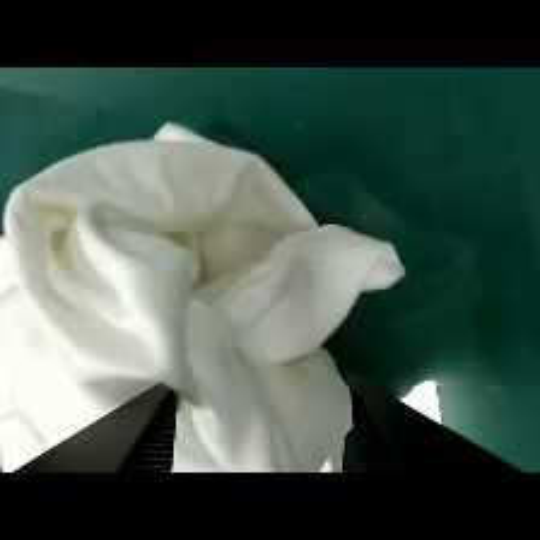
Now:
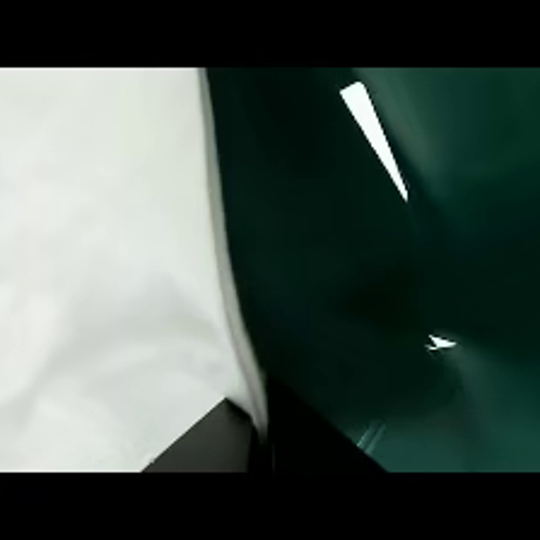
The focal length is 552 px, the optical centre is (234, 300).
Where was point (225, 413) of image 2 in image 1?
on the gripper
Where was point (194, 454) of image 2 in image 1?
on the gripper
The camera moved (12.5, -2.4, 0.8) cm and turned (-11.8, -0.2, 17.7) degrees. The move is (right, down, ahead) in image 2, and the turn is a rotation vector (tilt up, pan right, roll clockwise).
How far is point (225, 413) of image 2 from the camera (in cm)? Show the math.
In image 1: it moves with the camera, so can't triangulate
Estimated depth ~ 13.4 cm
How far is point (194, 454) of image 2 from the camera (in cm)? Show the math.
In image 1: it moves with the camera, so can't triangulate
Estimated depth ~ 11.2 cm
